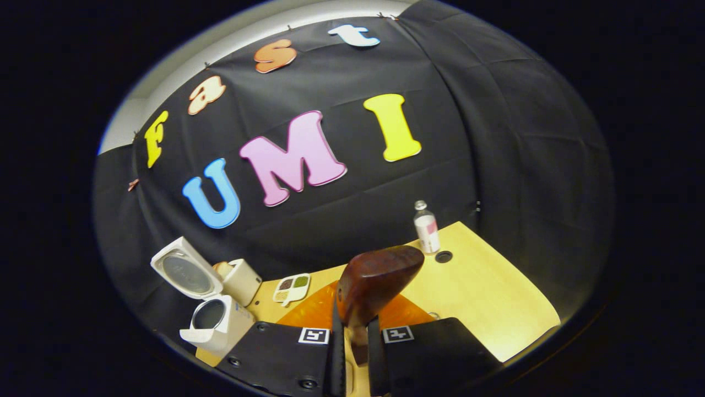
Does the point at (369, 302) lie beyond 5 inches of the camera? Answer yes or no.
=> No
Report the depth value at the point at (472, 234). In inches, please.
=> 19.7 inches
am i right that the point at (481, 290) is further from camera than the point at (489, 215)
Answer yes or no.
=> No
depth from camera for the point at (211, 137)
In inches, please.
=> 20.7 inches
